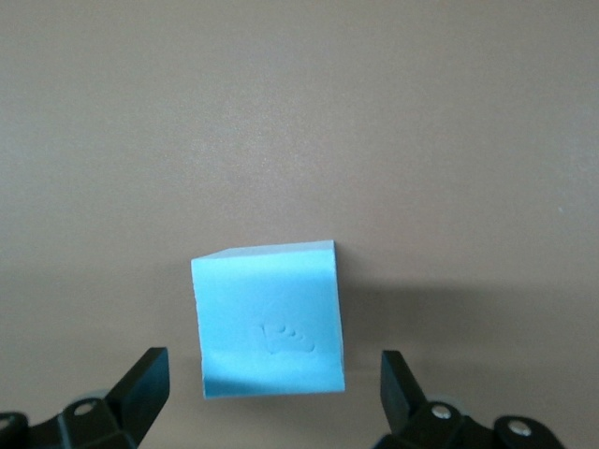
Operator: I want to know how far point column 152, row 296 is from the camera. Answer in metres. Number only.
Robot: 0.218
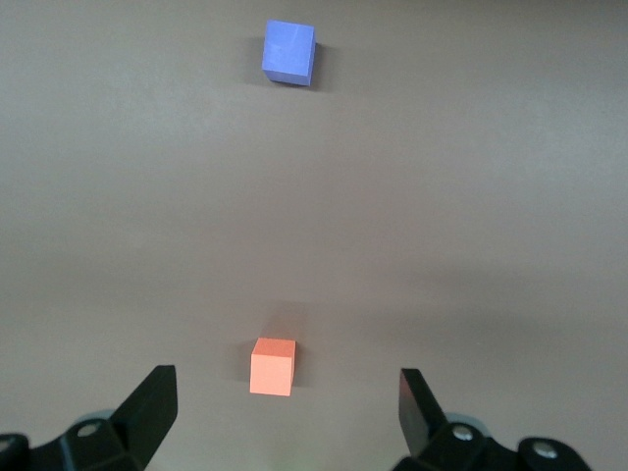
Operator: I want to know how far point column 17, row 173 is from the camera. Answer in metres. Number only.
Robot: 0.577
